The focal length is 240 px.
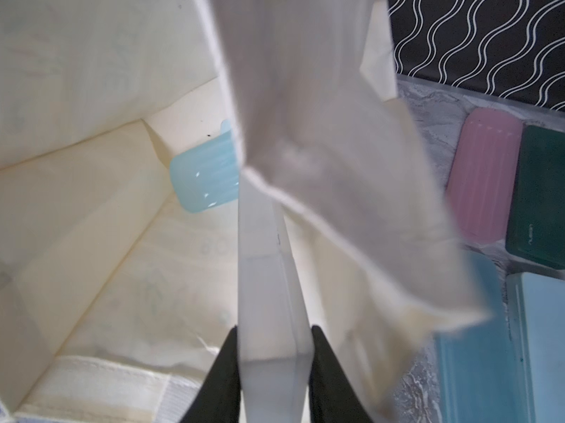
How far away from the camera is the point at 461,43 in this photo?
411 mm

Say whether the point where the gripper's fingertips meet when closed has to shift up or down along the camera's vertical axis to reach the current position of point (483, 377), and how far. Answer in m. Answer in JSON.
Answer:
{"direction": "down", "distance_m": 0.129}

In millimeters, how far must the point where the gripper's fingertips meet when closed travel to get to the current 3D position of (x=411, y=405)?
297

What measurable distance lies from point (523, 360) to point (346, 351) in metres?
0.252

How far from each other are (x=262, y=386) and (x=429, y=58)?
568mm

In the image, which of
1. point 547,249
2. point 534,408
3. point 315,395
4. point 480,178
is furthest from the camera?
point 480,178

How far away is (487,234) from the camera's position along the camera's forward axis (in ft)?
1.135

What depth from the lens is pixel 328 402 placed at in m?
0.064

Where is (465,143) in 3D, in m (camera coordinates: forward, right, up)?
(0.389, 0.297, 0.104)

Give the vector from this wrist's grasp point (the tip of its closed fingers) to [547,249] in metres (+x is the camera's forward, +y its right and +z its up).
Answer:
(0.222, 0.347, 0.004)

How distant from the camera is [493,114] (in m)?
0.408

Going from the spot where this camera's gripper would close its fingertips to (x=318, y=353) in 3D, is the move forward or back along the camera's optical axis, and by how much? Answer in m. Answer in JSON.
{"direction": "back", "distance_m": 0.026}

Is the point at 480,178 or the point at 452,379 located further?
the point at 480,178

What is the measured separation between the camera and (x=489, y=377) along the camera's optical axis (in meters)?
0.281

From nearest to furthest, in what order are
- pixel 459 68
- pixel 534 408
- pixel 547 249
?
pixel 534 408 < pixel 547 249 < pixel 459 68

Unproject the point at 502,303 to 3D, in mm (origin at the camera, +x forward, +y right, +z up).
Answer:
(318, 287, -112)

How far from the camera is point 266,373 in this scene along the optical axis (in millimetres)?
69

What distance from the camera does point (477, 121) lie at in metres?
0.400

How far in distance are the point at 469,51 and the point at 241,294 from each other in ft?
1.820

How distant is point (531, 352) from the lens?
28.0 cm

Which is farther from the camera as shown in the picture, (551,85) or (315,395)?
(551,85)

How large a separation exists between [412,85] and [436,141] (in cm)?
13.3

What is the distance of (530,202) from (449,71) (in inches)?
10.24

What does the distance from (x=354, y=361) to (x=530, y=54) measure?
518 mm

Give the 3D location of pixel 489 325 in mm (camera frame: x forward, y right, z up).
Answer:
(301, 255, -131)

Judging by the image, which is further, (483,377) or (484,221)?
(484,221)

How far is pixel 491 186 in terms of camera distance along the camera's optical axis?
36.2 centimetres
